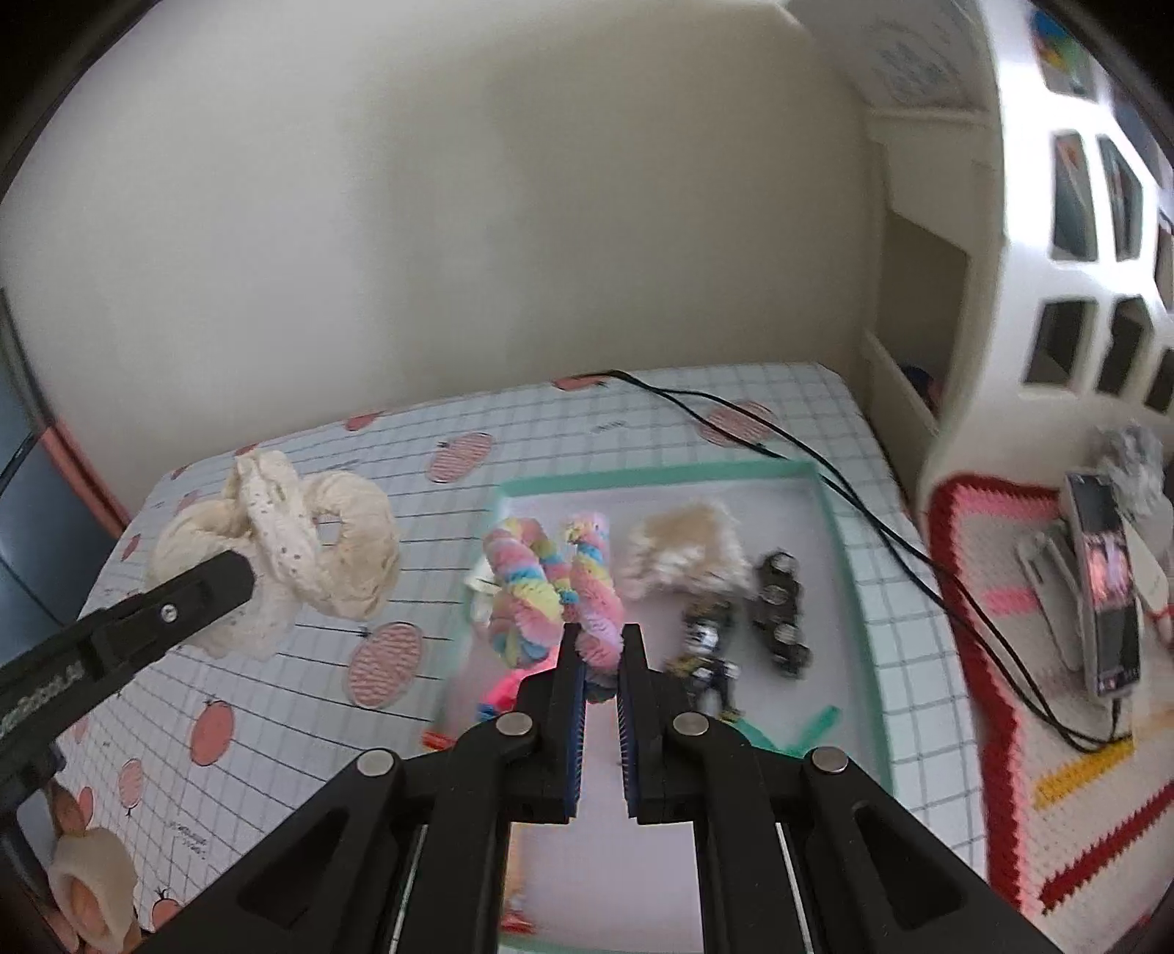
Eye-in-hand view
Comparing how far the pastel rainbow twisted scrunchie at x=551, y=587 and the green clip at x=809, y=726 are from the camera, the nearer is the pastel rainbow twisted scrunchie.
From the image, the width of the fluffy cream scrunchie at x=682, y=546 is estimated at 7.0 centimetres.
Checking the fluffy cream scrunchie at x=682, y=546 against the tray at x=660, y=474, the farther from the camera turns out to be the tray.
The straight-line distance between the tray at x=660, y=474 and the green clip at x=809, y=726 is 19.2 centimetres.
